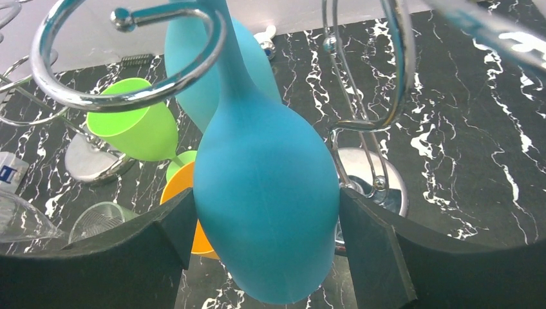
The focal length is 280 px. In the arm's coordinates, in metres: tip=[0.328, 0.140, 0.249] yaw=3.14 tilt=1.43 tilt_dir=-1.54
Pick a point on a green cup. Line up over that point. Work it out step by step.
Green cup: pixel (139, 131)
Going straight down, the gripper lands at: (258, 190)
Error right in the image ≈ -0.156 m
Error up in the image ≈ 0.121 m
Image right, in the arm's axes = (cos(yaw), sin(yaw)) = (cos(3.14), sin(3.14)) = (-1.000, 0.002)
Image up, in the arm's axes = (-sin(yaw), cos(yaw)) = (-0.002, -1.000)
Move = error right × image right + error up × image up = -0.156 × (-1.000, 0.002) + 0.121 × (-0.002, -1.000) = (0.156, -0.121) m
New position = tip + move = (0.328, 0.140) + (0.156, -0.121) = (0.484, 0.019) m
Distance to move = √(0.156² + (-0.121)²) = 0.197 m
Lined up before moving (within 0.02 m)? 0.197 ≥ 0.02, so no
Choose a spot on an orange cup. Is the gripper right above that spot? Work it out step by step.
Orange cup: pixel (181, 181)
Going straight down, the gripper lands at: (258, 190)
Error right in the image ≈ -0.094 m
Error up in the image ≈ 0.052 m
Image right, in the arm's axes = (cos(yaw), sin(yaw)) = (cos(3.14), sin(3.14)) = (-1.000, 0.002)
Image up, in the arm's axes = (-sin(yaw), cos(yaw)) = (-0.002, -1.000)
Move = error right × image right + error up × image up = -0.094 × (-1.000, 0.002) + 0.052 × (-0.002, -1.000) = (0.094, -0.052) m
New position = tip + move = (0.328, 0.140) + (0.094, -0.052) = (0.422, 0.088) m
Distance to move = √(0.094² + (-0.052)²) = 0.107 m
Lined up (within 0.02 m)? 0.107 ≥ 0.02, so no
